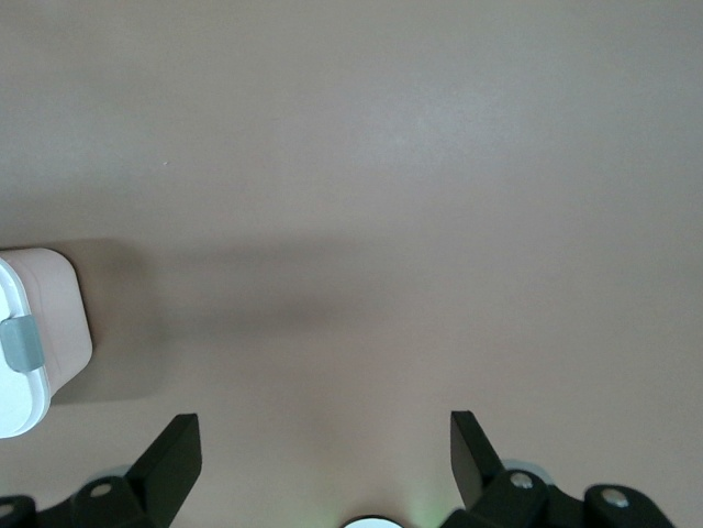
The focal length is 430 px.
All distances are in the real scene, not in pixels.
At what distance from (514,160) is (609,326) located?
28.5 centimetres

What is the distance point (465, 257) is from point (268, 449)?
43.3cm

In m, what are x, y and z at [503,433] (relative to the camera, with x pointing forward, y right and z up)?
(0.665, 0.235, -0.264)

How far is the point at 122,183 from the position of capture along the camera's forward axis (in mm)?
599

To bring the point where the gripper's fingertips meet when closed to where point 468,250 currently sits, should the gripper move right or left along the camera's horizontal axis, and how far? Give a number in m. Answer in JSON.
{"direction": "right", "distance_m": 0.173}

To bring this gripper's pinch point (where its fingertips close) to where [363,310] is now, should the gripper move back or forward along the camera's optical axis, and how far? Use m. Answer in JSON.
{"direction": "forward", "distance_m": 0.465}

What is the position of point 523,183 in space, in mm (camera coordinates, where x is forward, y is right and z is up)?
(583, 233, 114)

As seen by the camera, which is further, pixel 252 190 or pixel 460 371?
pixel 460 371

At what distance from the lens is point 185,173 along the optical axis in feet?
1.947

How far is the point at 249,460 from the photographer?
27.08 inches

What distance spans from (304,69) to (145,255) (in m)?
0.348

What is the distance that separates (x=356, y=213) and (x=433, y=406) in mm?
320

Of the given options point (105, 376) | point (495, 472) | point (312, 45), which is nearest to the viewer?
point (495, 472)

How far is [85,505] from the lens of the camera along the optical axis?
0.322ft

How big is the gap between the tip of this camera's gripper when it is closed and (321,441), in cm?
56.0

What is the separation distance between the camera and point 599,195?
0.584 m

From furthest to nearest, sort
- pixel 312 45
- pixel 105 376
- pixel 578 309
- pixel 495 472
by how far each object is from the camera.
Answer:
pixel 105 376
pixel 578 309
pixel 312 45
pixel 495 472

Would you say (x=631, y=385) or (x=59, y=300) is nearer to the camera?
(x=59, y=300)

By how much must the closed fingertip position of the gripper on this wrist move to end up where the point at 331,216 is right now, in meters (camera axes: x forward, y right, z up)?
(0.437, -0.022, 0.130)

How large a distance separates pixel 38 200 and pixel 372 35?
0.524 metres

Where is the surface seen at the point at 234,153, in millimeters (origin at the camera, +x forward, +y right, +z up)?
(586, -165, 155)

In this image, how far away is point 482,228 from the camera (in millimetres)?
598

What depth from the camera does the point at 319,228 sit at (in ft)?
1.983

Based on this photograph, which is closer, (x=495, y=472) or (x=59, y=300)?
(x=495, y=472)

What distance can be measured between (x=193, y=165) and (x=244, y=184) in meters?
0.075

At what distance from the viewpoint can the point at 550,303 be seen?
0.618 meters

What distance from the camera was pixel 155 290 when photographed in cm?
63.1
